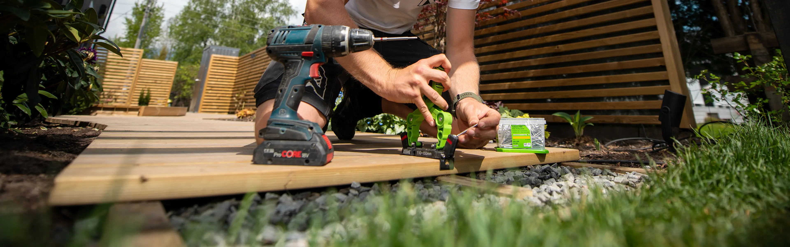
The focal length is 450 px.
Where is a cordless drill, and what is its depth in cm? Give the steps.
Location: (291, 89)
Endpoints: (279, 164), (326, 26)
Size in pixels = √((326 - 279)² + (164 - 26)²) = 146 px
Real size ≈ 24.0 cm
Depth = focal length × real size / size in pixels = 450 × 24.0 / 146 = 74.0 cm
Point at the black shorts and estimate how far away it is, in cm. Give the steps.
Location: (341, 77)
Endpoints: (256, 101), (441, 52)
Size in pixels = √((441 - 256)² + (101 - 52)²) = 191 px
Real size ≈ 45.9 cm
Depth = focal length × real size / size in pixels = 450 × 45.9 / 191 = 108.1 cm
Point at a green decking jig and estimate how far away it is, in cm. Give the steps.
Location: (441, 134)
Endpoints: (435, 68), (439, 169)
Size in pixels = √((439 - 435)² + (169 - 68)²) = 101 px
Real size ≈ 18.9 cm
Depth = focal length × real size / size in pixels = 450 × 18.9 / 101 = 84.2 cm
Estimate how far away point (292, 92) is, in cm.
73.3
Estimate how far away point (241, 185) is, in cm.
59.9
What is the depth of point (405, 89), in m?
0.827
